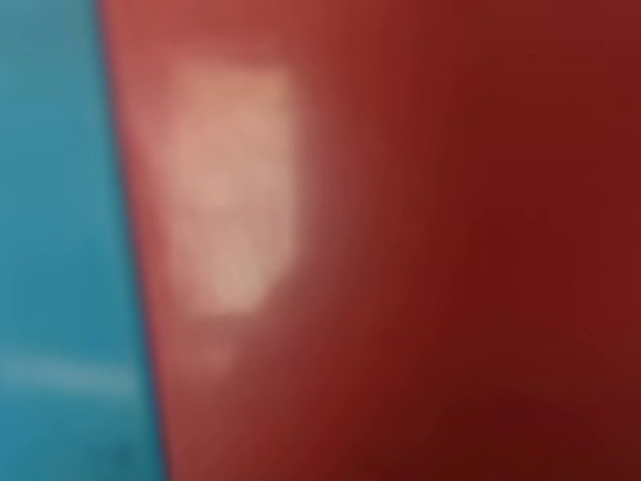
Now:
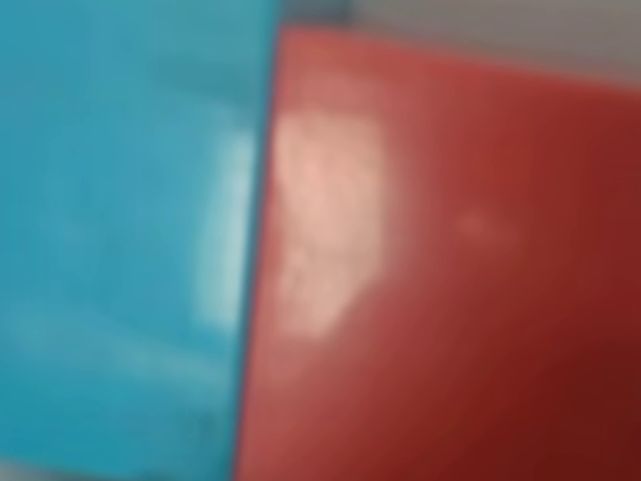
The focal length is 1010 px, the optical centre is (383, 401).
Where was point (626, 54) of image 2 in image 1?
out of view
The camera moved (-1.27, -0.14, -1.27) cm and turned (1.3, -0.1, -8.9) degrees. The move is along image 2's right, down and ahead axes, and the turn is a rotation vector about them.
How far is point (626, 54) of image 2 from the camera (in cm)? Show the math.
In image 1: out of view, so can't triangulate
Depth by eye ~ 10.8 cm
